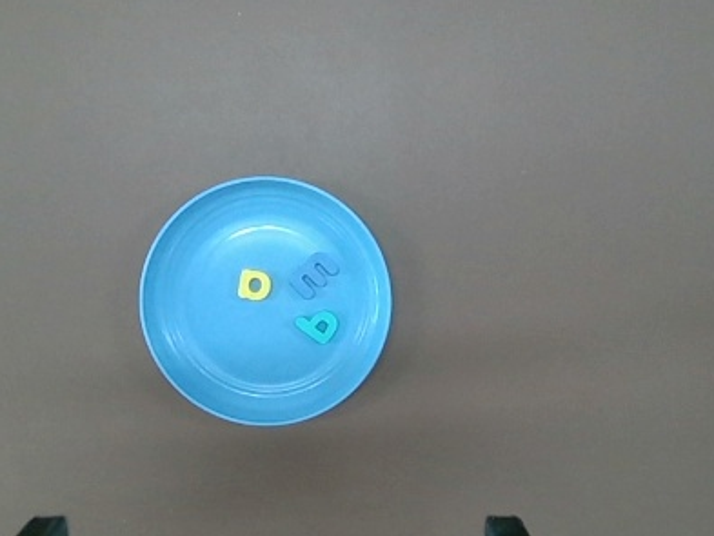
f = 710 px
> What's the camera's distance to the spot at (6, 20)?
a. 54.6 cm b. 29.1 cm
a
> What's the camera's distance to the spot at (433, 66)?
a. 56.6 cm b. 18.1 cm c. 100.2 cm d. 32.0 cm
a
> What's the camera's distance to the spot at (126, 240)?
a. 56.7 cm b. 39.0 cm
a
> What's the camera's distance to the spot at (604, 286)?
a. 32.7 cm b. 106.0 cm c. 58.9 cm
c
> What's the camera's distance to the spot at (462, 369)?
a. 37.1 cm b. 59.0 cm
b
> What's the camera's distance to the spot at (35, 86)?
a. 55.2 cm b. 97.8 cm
a
